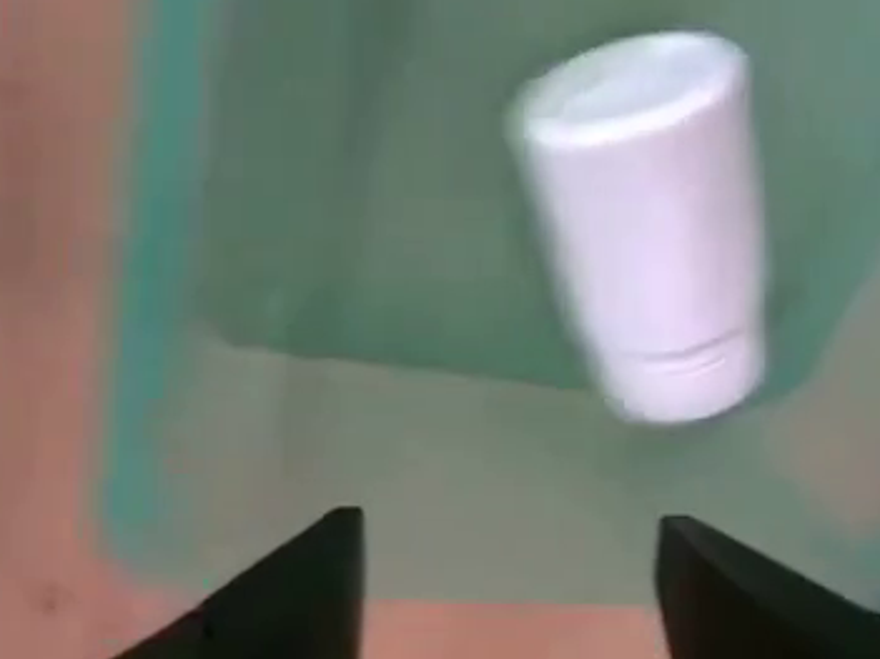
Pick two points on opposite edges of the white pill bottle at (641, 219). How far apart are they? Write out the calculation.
True size ≈ 8.7 cm
Endpoints: (624, 38), (661, 425)
Size in the image = √((661 − 624)² + (425 − 38)²) = 389 px
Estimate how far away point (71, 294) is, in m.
0.171
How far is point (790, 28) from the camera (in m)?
0.172
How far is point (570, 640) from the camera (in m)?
0.277
